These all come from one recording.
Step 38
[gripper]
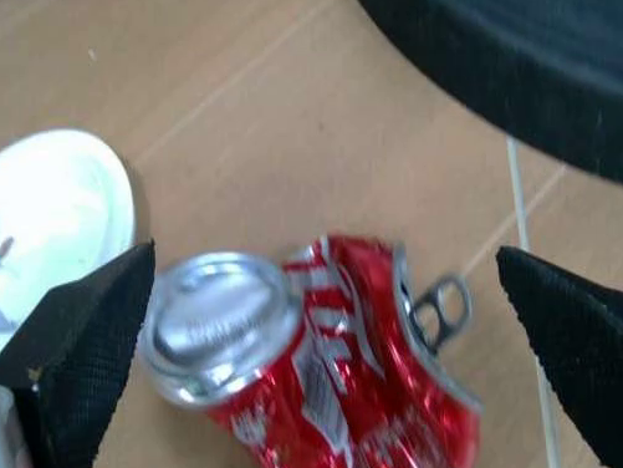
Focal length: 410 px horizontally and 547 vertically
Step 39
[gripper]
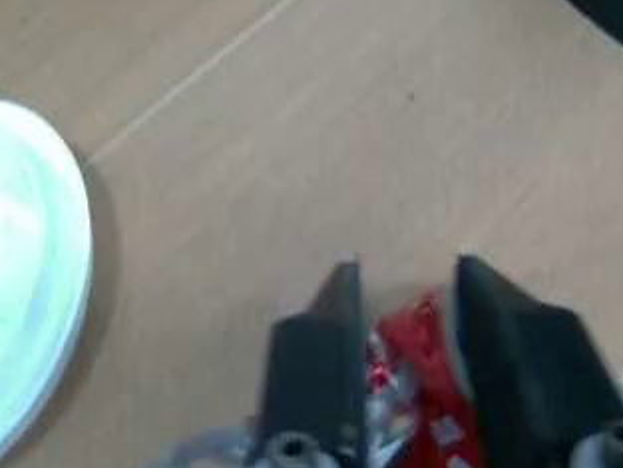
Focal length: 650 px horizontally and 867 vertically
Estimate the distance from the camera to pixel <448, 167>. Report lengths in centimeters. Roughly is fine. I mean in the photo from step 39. It's about 18 centimetres away.
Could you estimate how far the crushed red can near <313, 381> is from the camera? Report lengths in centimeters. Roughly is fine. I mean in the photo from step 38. 15 centimetres from the camera.
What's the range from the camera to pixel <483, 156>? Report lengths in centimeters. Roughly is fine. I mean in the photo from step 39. Roughly 18 centimetres.
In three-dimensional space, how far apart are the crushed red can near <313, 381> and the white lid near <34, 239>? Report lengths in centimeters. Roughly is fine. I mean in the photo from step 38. Looks like 16 centimetres.
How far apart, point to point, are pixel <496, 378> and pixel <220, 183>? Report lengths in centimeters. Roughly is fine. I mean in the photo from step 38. They're about 15 centimetres apart.
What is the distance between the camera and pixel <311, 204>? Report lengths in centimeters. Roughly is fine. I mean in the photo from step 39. I'd estimate 18 centimetres.
